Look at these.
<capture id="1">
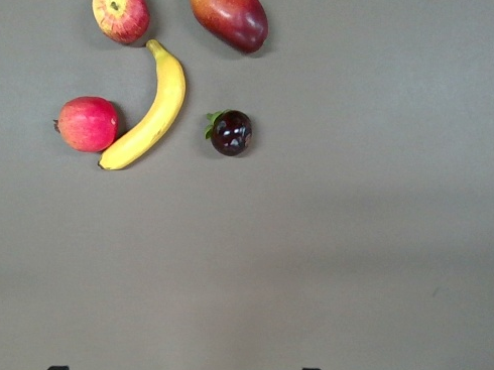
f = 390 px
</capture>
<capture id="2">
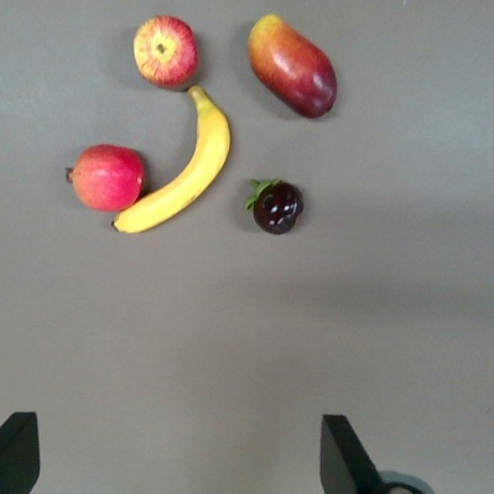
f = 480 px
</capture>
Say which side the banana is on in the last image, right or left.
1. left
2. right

1.

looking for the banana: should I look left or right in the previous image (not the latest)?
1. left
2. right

1.

